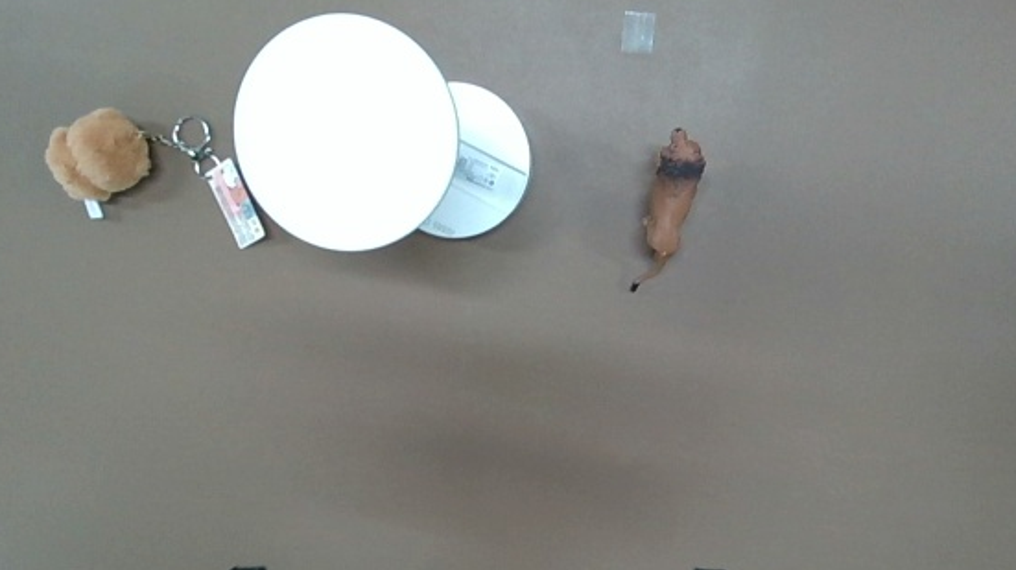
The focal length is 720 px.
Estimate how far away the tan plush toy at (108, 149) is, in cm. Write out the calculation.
True size ~ 7.6 cm
Opposite edges: (56, 178), (140, 132)
Size in the image = sqrt((140 - 56)**2 + (178 - 132)**2) = 96 px
Distance = focal length * true size / size in the image = 720 * 7.6 / 96 = 57.0 cm
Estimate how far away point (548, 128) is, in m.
0.570
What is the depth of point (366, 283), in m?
0.603
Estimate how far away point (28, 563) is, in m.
0.674
